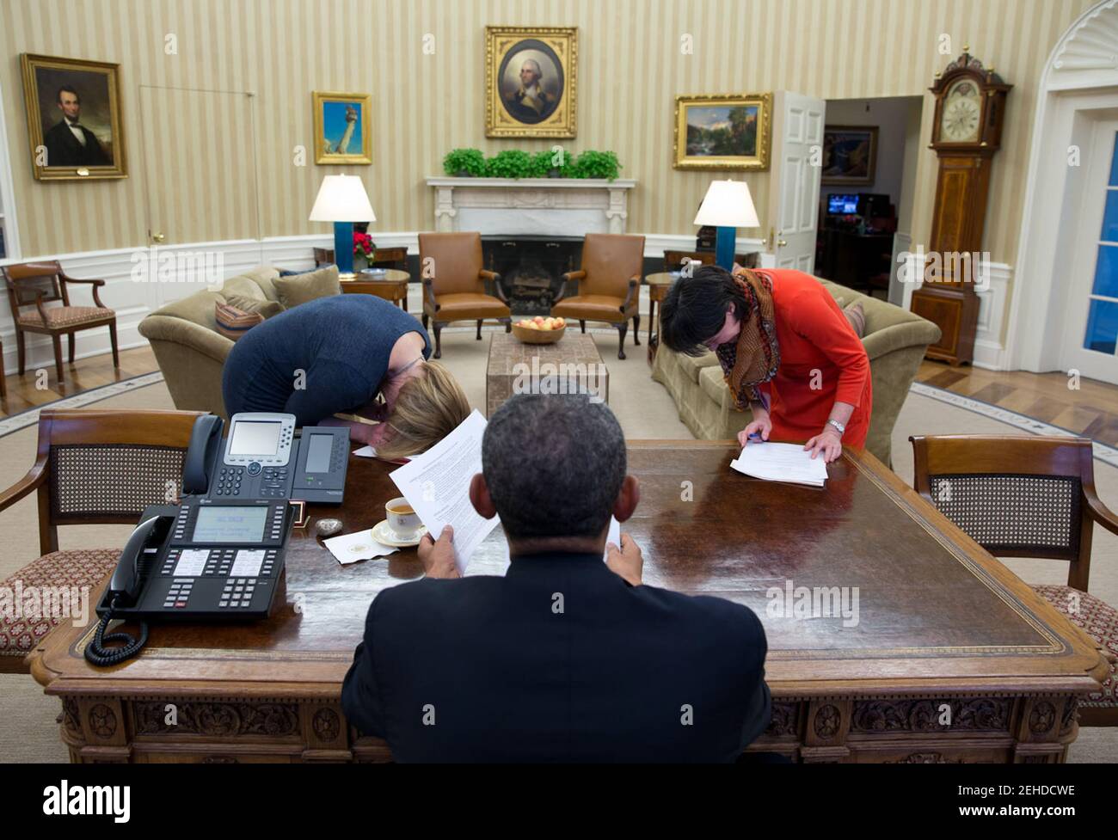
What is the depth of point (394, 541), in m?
2.24
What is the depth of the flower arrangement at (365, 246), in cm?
864.8
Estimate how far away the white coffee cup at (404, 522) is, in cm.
224.6
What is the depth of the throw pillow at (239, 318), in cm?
506.6
